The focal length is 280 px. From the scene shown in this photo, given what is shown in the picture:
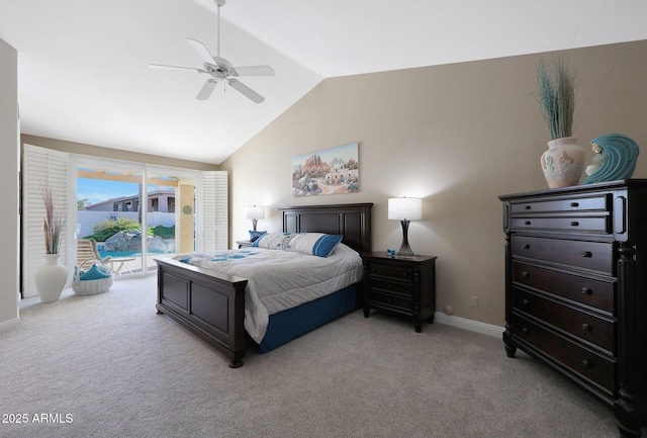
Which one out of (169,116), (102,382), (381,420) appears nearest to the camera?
(381,420)

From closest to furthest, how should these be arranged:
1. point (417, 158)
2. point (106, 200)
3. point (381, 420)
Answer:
point (381, 420) < point (417, 158) < point (106, 200)

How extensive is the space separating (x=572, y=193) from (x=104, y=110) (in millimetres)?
5440

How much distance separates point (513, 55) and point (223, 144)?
16.0 feet

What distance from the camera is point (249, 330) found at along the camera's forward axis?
2.32 metres

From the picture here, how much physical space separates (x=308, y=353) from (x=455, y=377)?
3.85 ft

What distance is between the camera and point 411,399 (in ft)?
6.00

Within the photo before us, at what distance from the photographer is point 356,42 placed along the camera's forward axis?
118 inches

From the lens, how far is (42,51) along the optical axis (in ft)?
9.68

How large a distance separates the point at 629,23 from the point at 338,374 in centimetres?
342

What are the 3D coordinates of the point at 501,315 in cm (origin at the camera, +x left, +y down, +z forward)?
(-179, 96, 278)

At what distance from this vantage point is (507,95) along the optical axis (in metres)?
2.77

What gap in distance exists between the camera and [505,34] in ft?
7.99

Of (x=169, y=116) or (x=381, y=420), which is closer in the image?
(x=381, y=420)

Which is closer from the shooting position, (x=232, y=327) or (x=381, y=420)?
(x=381, y=420)

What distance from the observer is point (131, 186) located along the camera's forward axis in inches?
217

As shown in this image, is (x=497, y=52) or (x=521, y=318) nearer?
(x=521, y=318)

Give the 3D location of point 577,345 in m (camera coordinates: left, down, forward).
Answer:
(-1.55, 0.77, 1.70)

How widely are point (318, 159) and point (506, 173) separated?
8.37 ft

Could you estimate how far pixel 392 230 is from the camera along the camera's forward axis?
361 cm

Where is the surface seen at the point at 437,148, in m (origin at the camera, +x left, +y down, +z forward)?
(-1.31, -0.82, 3.20)

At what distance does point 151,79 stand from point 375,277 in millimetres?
3790

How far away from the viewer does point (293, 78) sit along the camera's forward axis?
13.5 feet
